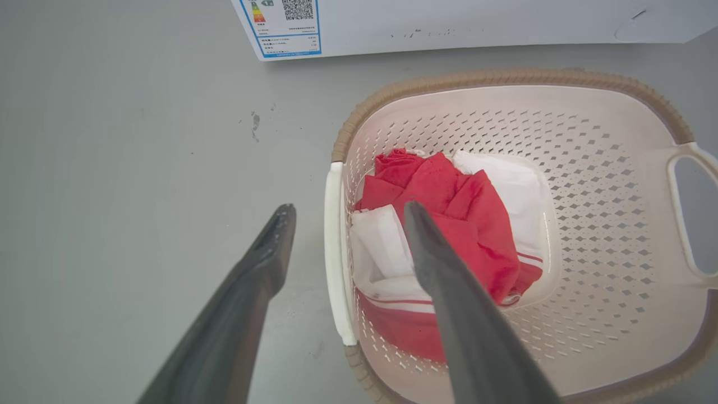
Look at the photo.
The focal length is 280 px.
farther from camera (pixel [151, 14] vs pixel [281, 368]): pixel [151, 14]
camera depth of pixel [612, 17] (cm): 31.1
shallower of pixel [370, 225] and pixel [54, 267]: pixel [370, 225]
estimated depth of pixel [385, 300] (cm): 25.7
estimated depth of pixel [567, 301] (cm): 30.4
